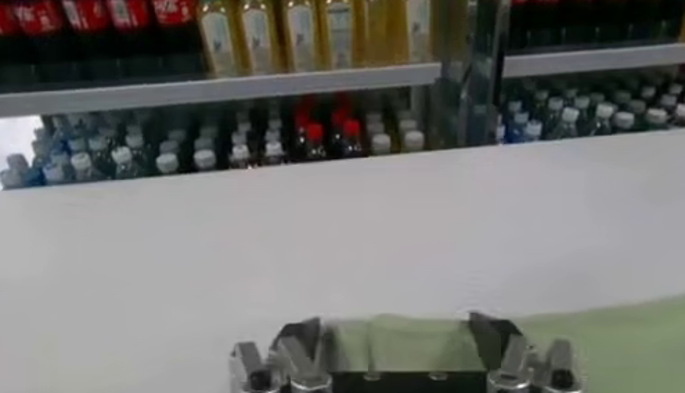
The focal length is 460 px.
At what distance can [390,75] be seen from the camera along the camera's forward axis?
2.887ft

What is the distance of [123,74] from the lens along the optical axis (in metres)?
0.866

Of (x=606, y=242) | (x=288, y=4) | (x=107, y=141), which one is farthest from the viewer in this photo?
(x=107, y=141)

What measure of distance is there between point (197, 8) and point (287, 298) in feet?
2.383

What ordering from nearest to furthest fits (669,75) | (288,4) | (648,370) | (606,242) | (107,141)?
(648,370) → (606,242) → (288,4) → (107,141) → (669,75)

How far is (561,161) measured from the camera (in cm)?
37.6

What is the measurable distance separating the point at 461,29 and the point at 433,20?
0.289 feet

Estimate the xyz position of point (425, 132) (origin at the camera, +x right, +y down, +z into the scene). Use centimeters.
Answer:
(19.1, -14.5, 103.5)

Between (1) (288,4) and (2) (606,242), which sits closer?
(2) (606,242)

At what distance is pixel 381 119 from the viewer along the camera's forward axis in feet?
3.520

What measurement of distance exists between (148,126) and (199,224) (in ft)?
2.744

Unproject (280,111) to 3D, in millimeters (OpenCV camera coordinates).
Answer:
(-147, -202, 1111)

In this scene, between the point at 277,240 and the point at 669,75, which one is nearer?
the point at 277,240

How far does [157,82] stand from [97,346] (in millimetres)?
721

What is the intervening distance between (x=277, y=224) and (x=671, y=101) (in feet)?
3.718

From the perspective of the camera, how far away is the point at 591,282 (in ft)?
0.829

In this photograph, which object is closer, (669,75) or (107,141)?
(107,141)

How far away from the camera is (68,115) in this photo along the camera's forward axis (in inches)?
44.56

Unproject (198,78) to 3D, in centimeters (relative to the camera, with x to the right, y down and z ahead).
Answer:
(-26.5, -21.7, 86.9)

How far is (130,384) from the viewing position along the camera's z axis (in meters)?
0.213

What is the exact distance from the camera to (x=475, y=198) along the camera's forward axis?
1.096 feet

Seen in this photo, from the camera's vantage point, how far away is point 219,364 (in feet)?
0.722
